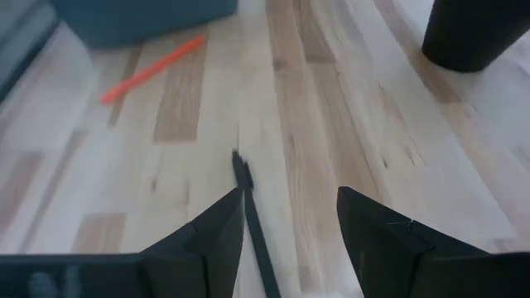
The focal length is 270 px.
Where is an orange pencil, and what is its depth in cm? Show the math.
Pixel: (192, 45)
Endpoints: (101, 101), (204, 36)
Apparent size = sqrt((204 - 101)^2 + (101 - 36)^2) = 122 px
Physical size ≈ 16.6 cm
Distance from the camera = focal length * physical size / apparent size = 270 * 16.6 / 122 = 36.7 cm
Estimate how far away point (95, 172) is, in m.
0.255
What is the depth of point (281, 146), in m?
0.269
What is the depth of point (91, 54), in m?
0.370
